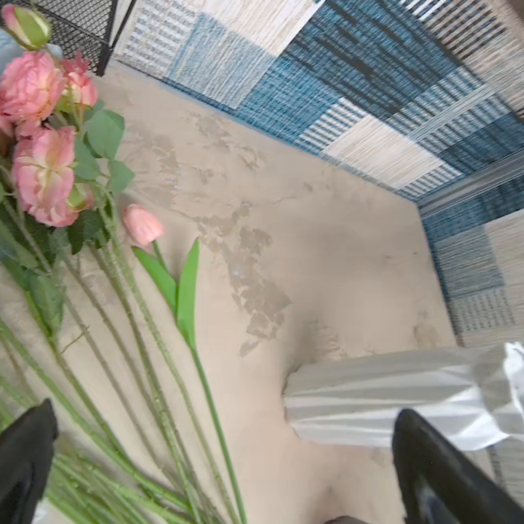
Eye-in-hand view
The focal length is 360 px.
* **gripper-frame in-plane end effector move to the pink bloom at pixel 42,158:** left: 13.8 cm, then up: 0.9 cm
* **end effector to the short pink tulip at pixel 146,229 axial:** 27.5 cm
* **L/R offset from the fingertips to the white faceted vase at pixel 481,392:** right: 20.0 cm
* **remaining fingertip advance to the pink bloom at pixel 42,158:** 19.9 cm
* **the short pink tulip at pixel 146,229 offset from gripper (L/R):** left: 8.6 cm
